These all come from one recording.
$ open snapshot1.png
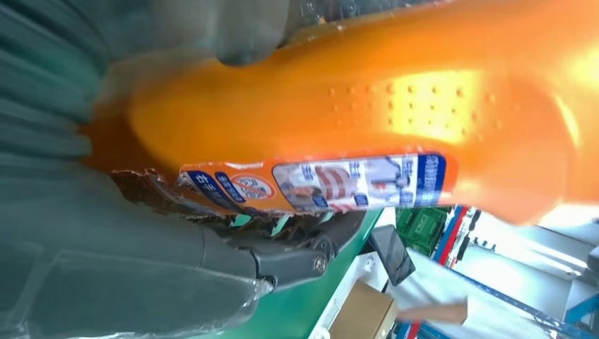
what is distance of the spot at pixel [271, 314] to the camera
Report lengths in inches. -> 23.0
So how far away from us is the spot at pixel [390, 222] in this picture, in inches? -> 43.0
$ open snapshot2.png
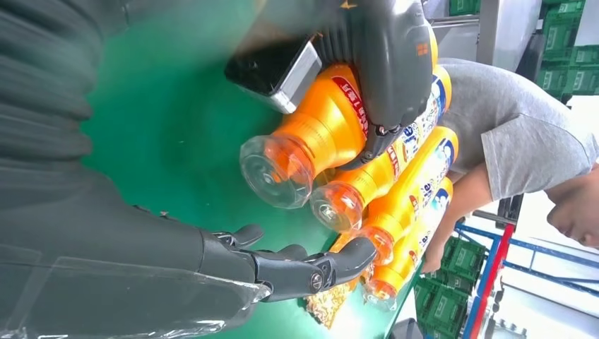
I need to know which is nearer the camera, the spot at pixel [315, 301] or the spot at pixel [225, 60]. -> spot at pixel [225, 60]
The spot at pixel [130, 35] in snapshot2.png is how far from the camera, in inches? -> 8.4
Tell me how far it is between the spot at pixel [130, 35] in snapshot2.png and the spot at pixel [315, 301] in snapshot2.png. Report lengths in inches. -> 15.2
